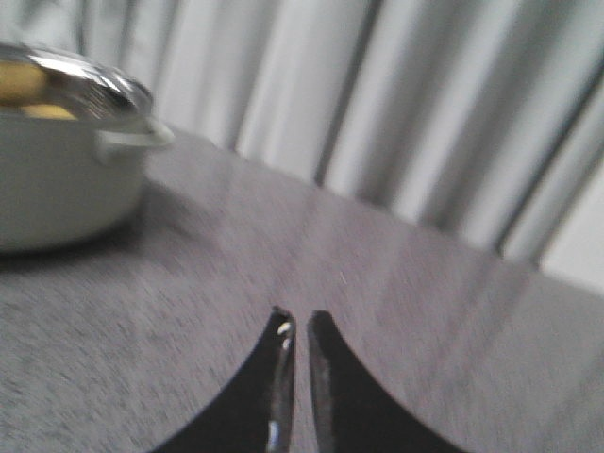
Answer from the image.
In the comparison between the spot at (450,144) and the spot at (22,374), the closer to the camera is the spot at (22,374).
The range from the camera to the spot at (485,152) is 698 millimetres.
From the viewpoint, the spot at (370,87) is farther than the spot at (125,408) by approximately 397 millimetres.
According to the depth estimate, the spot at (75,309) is 364 millimetres from the camera.
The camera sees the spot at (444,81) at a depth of 683 millimetres.
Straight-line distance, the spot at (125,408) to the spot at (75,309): 106 millimetres.
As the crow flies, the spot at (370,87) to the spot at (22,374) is 567 millimetres.
